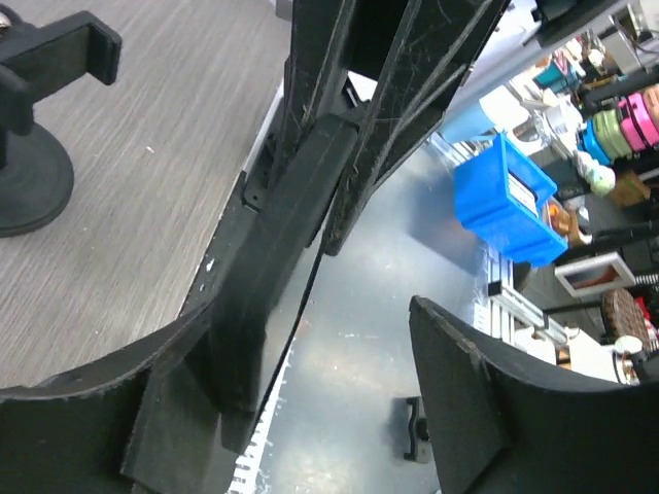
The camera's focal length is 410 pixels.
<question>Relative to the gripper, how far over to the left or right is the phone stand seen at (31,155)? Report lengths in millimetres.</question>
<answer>248mm left</answer>
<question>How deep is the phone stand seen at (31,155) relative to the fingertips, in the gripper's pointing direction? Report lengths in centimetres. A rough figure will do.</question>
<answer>20cm</answer>
